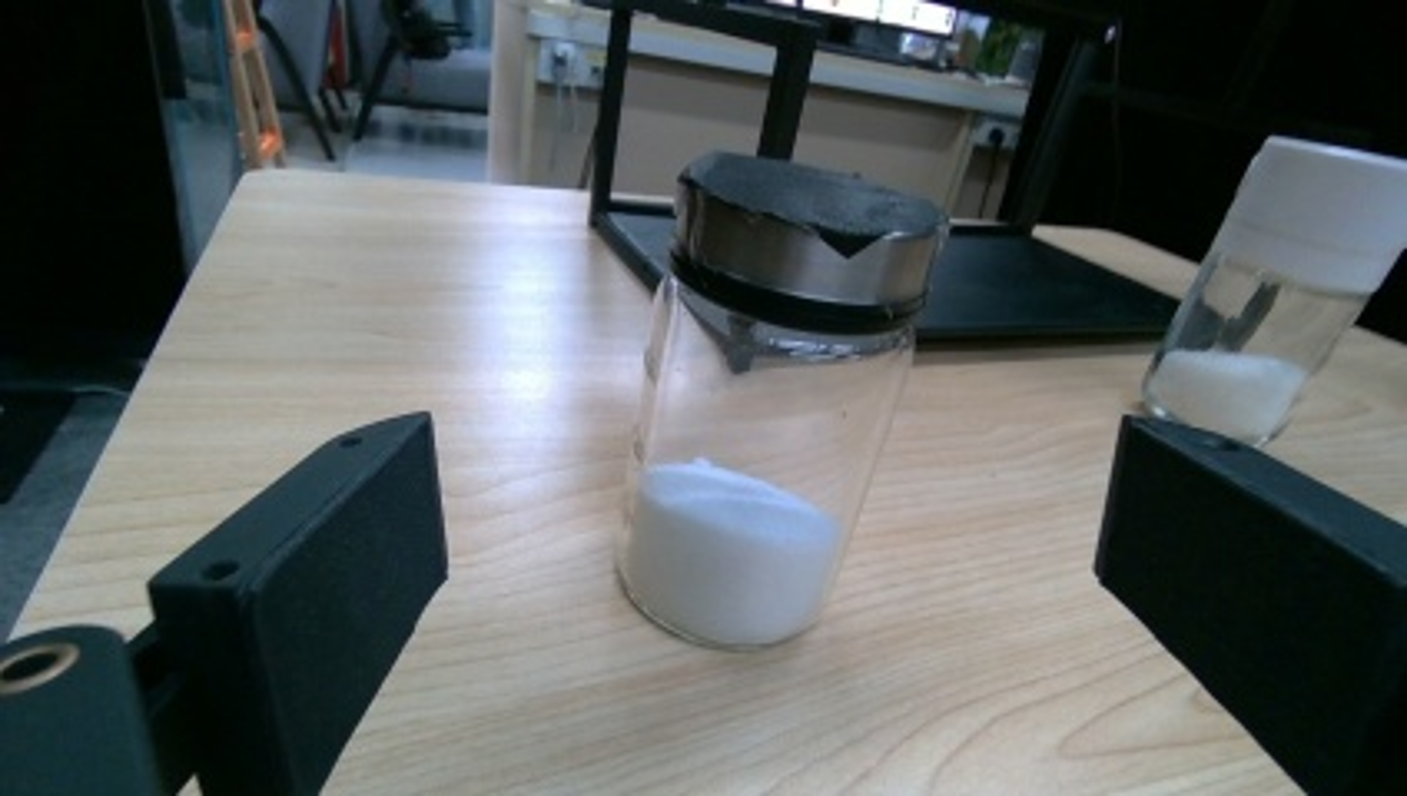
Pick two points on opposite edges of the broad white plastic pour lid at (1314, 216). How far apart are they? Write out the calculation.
True size ~ 5.1 cm
Endpoints: (1300, 285), (1329, 148)
Size in the image = sqrt((1329 - 1300)**2 + (285 - 148)**2) = 140 px
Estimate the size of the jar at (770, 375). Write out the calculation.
True size ~ 11.3 cm
Endpoints: (703, 643), (822, 170)
Size in the image = sqrt((822 - 703)**2 + (643 - 170)**2) = 488 px
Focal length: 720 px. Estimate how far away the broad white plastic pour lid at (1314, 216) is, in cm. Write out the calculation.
Depth = focal length * true size / size in the image = 720 * 5.1 / 140 = 26.2 cm
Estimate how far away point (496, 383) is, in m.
0.267
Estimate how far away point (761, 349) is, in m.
0.139
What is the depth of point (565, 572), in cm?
18.8
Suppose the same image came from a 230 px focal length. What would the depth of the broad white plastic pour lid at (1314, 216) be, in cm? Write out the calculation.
Depth = focal length * true size / size in the image = 230 * 5.1 / 140 = 8.4 cm
